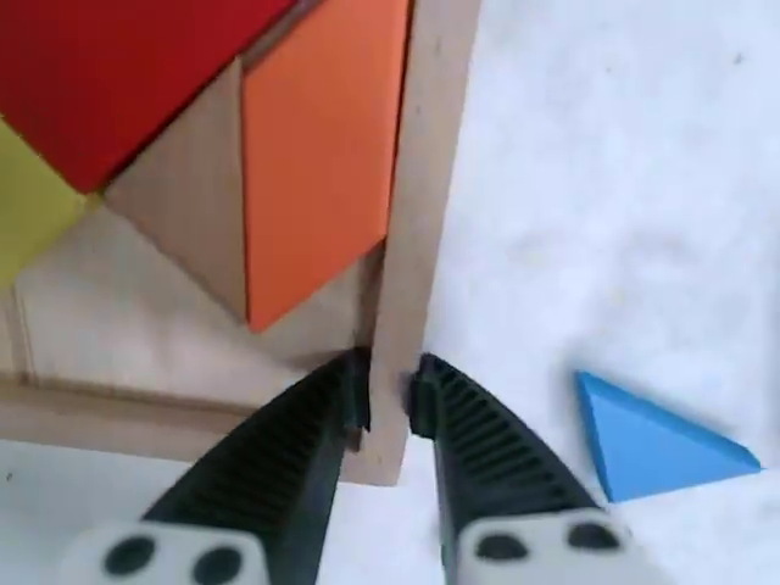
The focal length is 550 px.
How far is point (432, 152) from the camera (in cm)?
9.4
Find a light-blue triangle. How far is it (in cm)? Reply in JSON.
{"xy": [648, 451], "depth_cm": 11.7}
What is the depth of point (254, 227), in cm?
9.5
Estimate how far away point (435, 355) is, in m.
0.118
